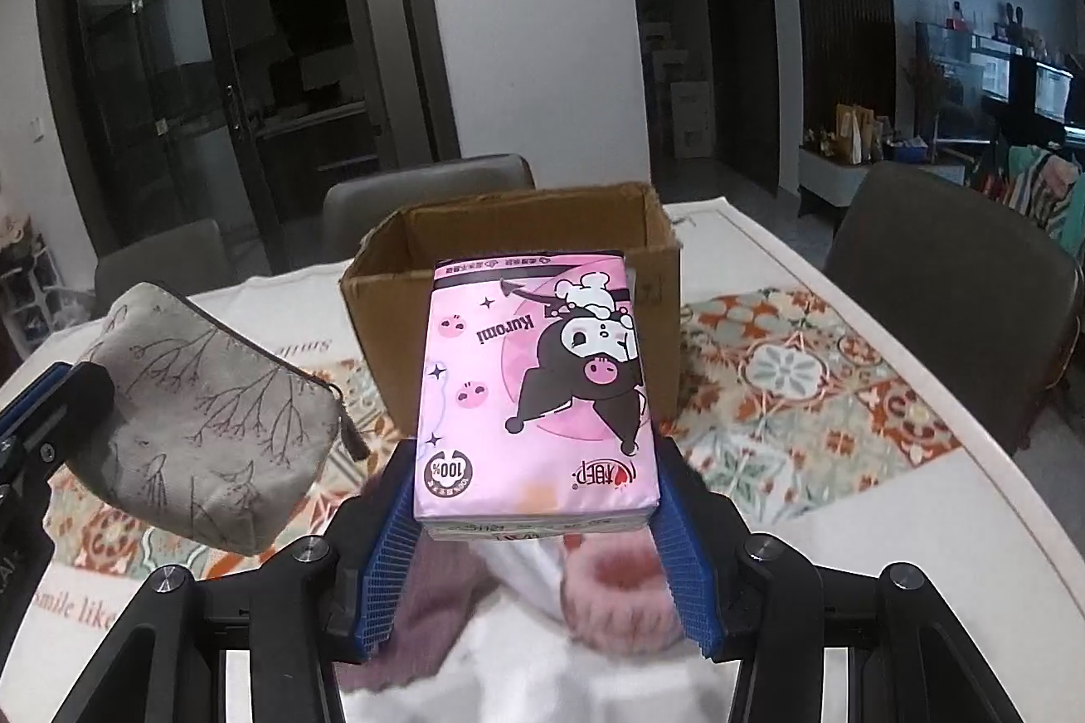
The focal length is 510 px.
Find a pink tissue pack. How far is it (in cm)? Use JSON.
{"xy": [533, 427], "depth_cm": 10.4}
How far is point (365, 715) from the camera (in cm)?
20.7
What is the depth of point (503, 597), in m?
0.273
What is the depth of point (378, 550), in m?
0.079
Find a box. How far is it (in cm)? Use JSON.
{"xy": [690, 98], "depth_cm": 324.7}
